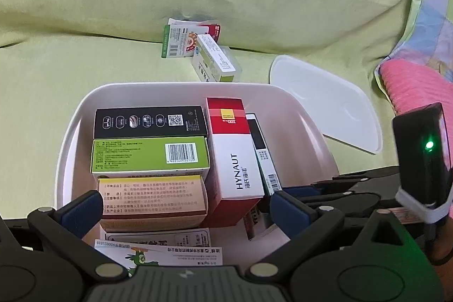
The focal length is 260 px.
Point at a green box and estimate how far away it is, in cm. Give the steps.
Location: (141, 157)
Edge pixels: (92, 156), (208, 157)
Apparent size = √((208 - 92)² + (157 - 156)²) = 116 px
Actual size ≈ 12.0 cm
Depth = focal length × actual size / apparent size = 260 × 12.0 / 116 = 26.9 cm
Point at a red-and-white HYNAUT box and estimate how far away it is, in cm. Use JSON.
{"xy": [233, 184], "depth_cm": 25.1}
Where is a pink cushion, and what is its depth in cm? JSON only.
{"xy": [405, 92], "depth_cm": 51.0}
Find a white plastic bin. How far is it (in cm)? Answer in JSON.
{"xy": [301, 155], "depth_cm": 31.9}
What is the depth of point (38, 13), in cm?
47.8
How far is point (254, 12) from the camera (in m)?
0.50
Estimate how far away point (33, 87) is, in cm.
45.2
